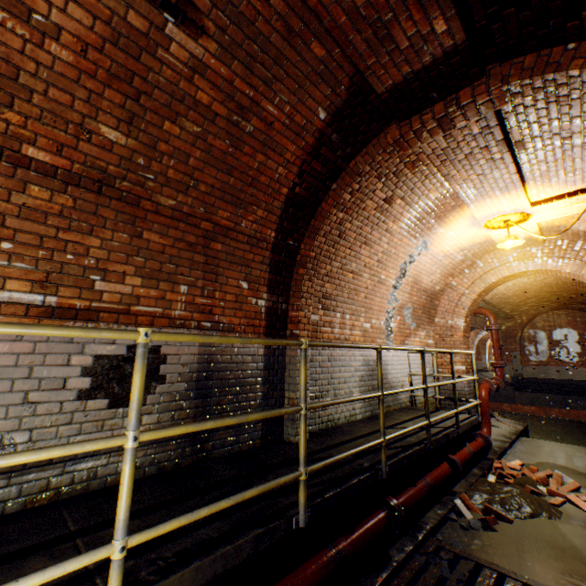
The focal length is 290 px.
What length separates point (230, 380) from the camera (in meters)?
3.47

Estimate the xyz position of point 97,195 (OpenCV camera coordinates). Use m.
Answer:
(-1.71, -0.85, 2.56)

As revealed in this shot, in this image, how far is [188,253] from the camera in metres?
3.18

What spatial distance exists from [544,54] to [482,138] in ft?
3.56

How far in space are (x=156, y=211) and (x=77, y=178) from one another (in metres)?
0.65

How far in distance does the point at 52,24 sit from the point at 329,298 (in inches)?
164

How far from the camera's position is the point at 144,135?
2611 mm

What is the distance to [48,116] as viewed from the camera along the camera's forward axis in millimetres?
2213

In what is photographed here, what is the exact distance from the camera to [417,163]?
13.8ft

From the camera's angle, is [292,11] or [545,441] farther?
[545,441]

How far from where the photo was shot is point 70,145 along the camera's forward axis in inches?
92.6

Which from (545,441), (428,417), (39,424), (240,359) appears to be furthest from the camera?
(545,441)

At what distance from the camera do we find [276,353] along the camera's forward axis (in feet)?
13.2

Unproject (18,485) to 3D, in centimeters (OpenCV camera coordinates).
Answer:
(-199, 140, 212)

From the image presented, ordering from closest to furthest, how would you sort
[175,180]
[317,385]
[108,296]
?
[108,296], [175,180], [317,385]

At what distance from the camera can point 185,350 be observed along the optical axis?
3.11 m

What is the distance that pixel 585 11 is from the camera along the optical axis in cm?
215

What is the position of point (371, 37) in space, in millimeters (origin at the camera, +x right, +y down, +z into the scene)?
(659, -2153, 2465)

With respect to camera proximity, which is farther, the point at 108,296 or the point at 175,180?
the point at 175,180

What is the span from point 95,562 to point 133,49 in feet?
11.2

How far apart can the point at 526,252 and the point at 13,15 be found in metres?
9.19

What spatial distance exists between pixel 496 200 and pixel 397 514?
497cm

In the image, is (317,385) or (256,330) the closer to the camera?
(256,330)
